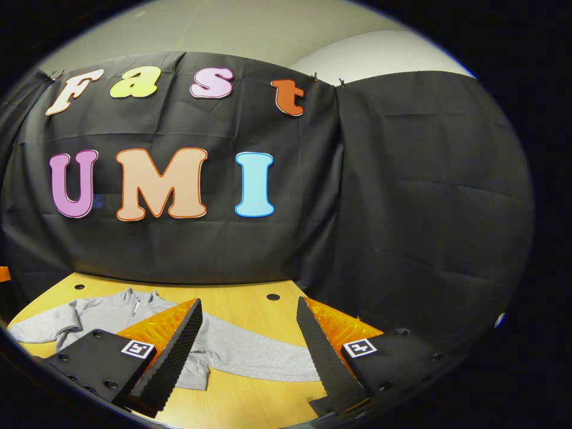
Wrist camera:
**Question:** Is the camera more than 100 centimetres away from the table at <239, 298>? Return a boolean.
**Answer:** false

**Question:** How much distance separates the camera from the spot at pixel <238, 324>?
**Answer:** approx. 49.6 centimetres

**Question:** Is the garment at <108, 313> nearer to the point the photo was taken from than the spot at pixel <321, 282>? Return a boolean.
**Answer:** true

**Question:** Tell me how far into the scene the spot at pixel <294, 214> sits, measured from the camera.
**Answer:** approx. 87.4 centimetres

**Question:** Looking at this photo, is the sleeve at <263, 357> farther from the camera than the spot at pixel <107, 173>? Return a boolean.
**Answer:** false

